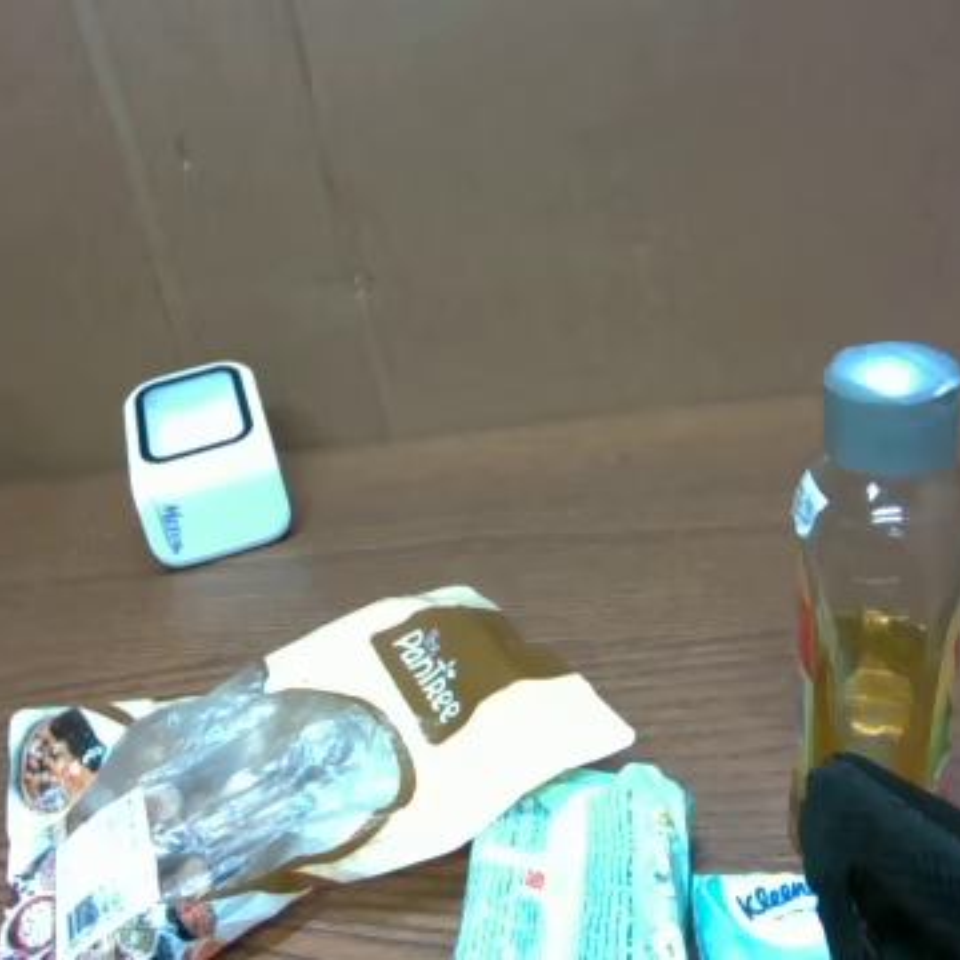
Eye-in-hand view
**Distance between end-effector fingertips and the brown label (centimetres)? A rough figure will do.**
26 centimetres

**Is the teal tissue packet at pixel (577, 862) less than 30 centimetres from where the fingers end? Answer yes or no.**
Yes

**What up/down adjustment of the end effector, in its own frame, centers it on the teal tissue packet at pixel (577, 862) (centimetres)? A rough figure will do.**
15 centimetres down

